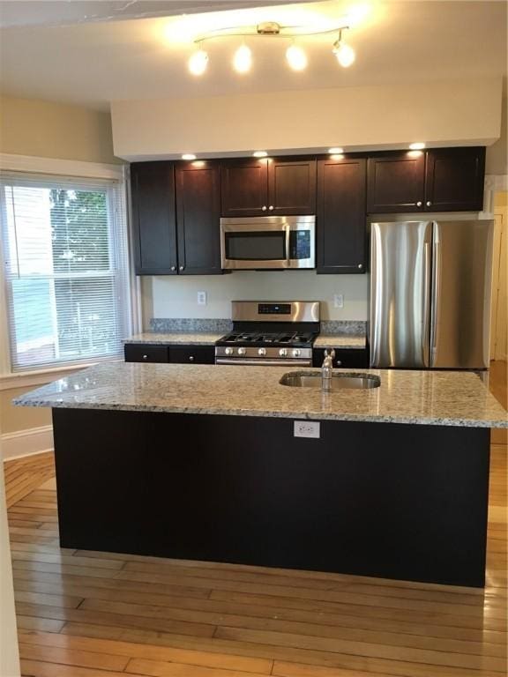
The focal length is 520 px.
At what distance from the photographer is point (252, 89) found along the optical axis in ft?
12.4

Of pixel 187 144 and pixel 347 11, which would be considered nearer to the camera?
pixel 347 11

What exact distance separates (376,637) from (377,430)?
0.83 meters

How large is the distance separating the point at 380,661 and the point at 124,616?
3.51ft

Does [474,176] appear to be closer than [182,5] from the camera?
No

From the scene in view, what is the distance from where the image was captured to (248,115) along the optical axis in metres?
3.91

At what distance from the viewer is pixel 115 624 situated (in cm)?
220

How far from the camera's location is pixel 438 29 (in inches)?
107

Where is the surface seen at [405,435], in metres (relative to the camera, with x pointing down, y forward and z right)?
(0.44, 2.35, 0.68)

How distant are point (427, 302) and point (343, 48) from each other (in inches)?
73.7

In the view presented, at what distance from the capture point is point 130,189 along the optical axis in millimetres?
4539

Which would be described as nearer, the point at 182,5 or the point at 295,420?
the point at 182,5

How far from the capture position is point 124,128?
13.4 feet

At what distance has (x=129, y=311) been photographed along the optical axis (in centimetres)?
475

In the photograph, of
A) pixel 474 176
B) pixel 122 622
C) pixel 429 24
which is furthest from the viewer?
pixel 474 176

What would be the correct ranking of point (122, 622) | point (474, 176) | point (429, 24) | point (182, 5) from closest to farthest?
1. point (182, 5)
2. point (122, 622)
3. point (429, 24)
4. point (474, 176)

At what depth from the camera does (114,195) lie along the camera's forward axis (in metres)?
4.55

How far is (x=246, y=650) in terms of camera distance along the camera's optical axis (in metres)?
2.04

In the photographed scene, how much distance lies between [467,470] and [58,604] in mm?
1919

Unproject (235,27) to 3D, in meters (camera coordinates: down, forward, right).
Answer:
(-1.62, 2.72, -0.10)

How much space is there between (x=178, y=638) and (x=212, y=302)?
10.1 ft

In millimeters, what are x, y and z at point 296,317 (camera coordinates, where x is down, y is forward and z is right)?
(-181, 4555, 373)

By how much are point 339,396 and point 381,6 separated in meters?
1.85
